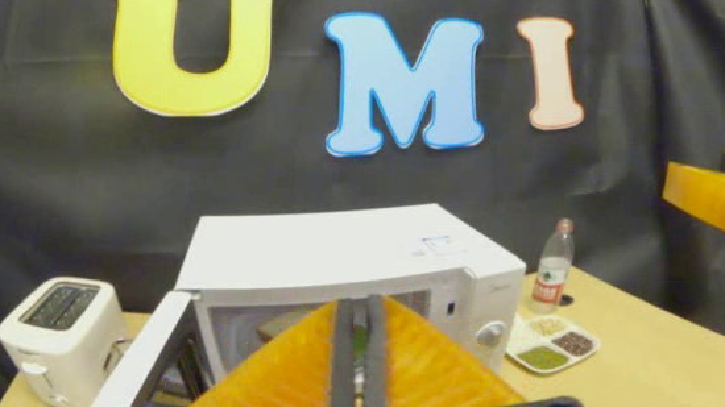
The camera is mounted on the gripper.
So how far is the white toaster at (63, 340) from the small bottle at (554, 265) in cm? Answer in JSON. Answer: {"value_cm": 81.4}
So how far is the white microwave at (367, 253) from the surface at (262, 165) in cm? Answer in JSON. Answer: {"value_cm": 33.3}
So how far is the surface at (425, 282) from the surface at (361, 113) in cm? Answer in JSON. Answer: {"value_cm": 45.4}
So how far is the surface at (417, 88) from the surface at (286, 264) in cm? Answer in JSON. Answer: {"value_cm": 53.6}
So how far is the surface at (136, 124) from the surface at (208, 88) in cm? Answer in JSON. Answer: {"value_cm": 15.6}
How far back from the lens is the small bottle at (554, 265) in cm? Answer in JSON. Answer: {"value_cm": 76.0}
I'd like the distance from the camera to the white microwave at (367, 253). I need it in cm. Answer in JSON. Answer: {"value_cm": 55.9}
Say which is nearer to the lens: the white toaster at (63, 340) or the surface at (361, 113). Answer in JSON. Answer: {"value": "white toaster at (63, 340)"}
